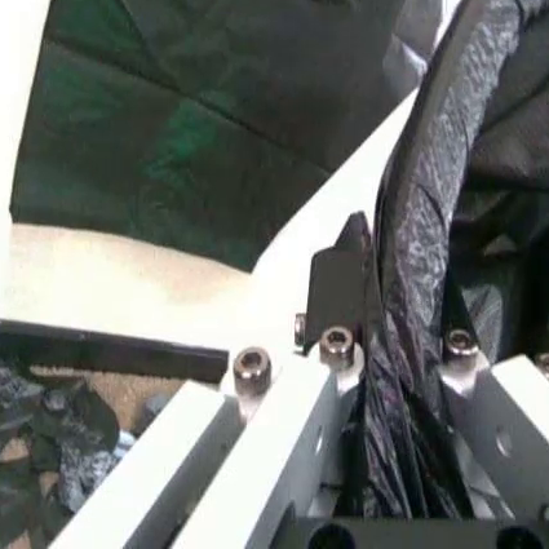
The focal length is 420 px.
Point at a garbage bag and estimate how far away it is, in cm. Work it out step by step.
Location: (220, 63)
Edge pixels: (43, 37), (391, 108)
Span in pixels = √((391 − 43)² + (108 − 37)²) = 355 px
Physical span ≈ 28.6 cm
Depth = focal length × physical span ÷ span in pixels = 420 × 28.6 ÷ 355 = 33.8 cm
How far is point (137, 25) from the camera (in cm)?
28.9
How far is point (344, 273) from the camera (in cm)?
11.1
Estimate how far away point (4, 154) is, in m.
0.332
